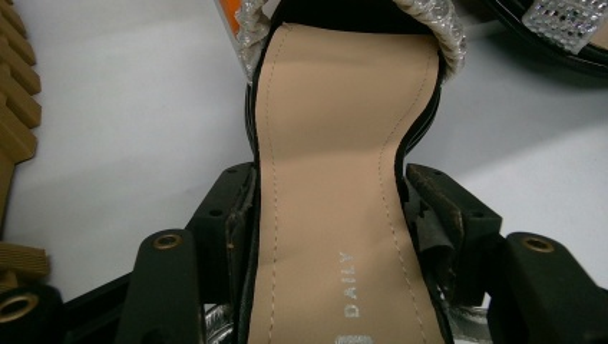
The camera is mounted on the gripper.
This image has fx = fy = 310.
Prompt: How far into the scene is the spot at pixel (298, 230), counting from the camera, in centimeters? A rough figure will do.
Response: About 9 cm

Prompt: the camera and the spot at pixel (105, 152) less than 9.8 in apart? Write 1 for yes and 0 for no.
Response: 1

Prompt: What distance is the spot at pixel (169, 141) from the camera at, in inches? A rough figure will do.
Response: About 6 in

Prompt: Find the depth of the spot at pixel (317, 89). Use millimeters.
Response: About 119 mm

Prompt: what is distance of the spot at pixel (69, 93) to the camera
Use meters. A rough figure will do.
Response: About 0.16 m

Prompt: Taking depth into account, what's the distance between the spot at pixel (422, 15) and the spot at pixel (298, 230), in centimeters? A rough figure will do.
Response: About 8 cm

